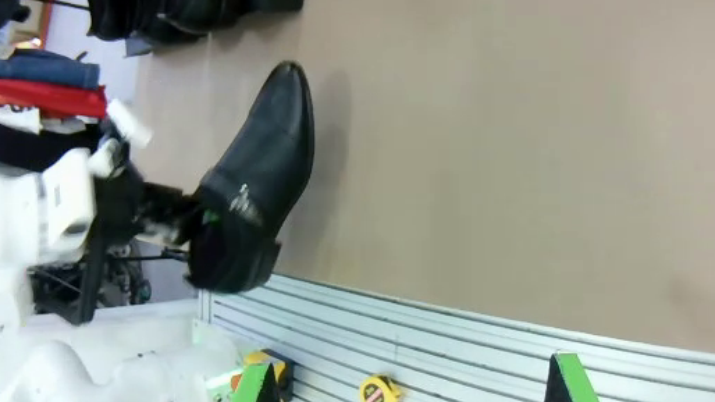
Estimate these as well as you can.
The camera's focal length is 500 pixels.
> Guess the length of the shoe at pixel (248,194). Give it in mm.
The actual length of the shoe at pixel (248,194) is close to 266 millimeters.
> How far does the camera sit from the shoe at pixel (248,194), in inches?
The depth of the shoe at pixel (248,194) is 20.3 inches.
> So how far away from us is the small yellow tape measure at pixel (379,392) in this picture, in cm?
Along the camera's viewing axis, the small yellow tape measure at pixel (379,392) is 71.3 centimeters out.
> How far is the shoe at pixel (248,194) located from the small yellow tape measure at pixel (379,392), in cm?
distance from the shoe at pixel (248,194) to the small yellow tape measure at pixel (379,392) is roughly 36.6 centimeters
